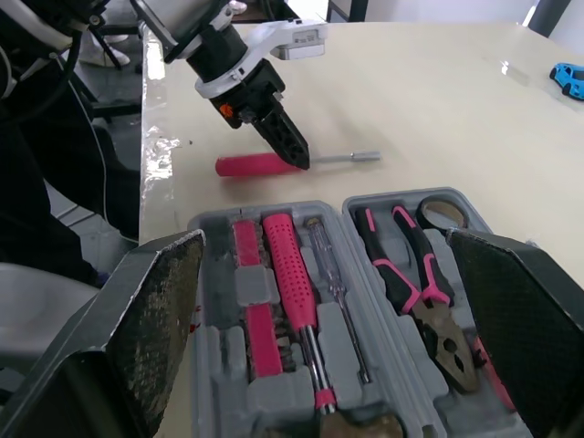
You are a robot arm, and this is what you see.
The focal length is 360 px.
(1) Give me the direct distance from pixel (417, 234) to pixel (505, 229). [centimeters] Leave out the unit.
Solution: 10.7
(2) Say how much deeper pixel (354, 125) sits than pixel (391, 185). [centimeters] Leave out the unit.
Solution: 7.2
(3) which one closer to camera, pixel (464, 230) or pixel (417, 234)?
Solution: pixel (464, 230)
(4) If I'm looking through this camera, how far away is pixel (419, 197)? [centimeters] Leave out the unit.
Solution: 31.7
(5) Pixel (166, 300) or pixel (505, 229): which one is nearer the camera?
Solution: pixel (166, 300)
